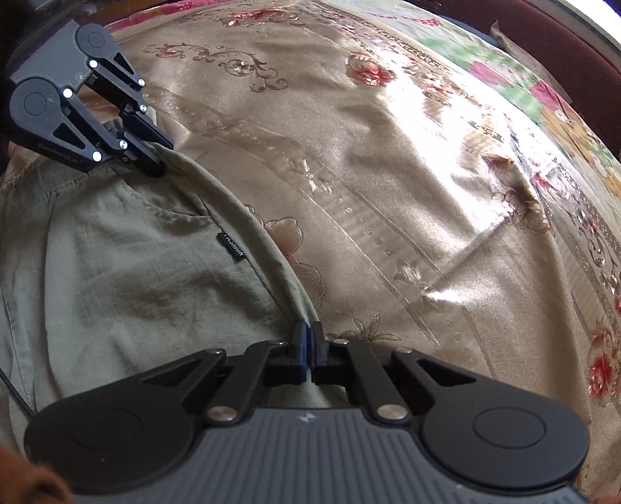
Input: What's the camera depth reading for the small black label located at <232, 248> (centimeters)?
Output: 16.9cm
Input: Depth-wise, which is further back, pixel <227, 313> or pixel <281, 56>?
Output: Pixel <281, 56>
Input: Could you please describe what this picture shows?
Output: A robot gripper in the foreground is pinching the edge of a grey-green garment lying on a shiny beige floral cloth, while a second gripper holds the garment at the upper left.
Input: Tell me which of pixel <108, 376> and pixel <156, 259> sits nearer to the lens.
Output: Pixel <108, 376>
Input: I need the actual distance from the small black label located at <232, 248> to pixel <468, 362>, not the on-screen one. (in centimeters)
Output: 16.2cm
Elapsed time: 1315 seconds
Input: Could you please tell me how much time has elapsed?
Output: The elapsed time is 1315 seconds.
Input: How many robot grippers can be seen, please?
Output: Two grippers
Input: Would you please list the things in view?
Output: Two robot grippers, a grey-green garment, floral cloths
